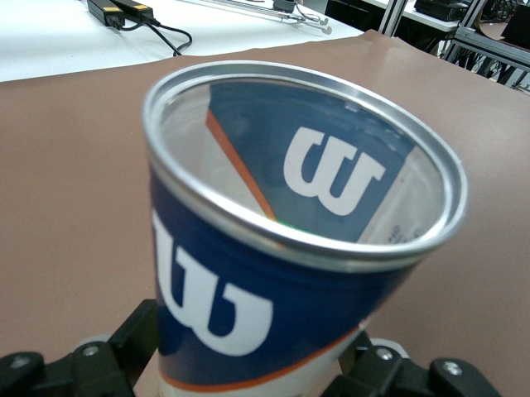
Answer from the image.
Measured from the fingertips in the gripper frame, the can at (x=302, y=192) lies twenty-five millimetres right, sixty-nine millimetres up and twenty-six millimetres back.
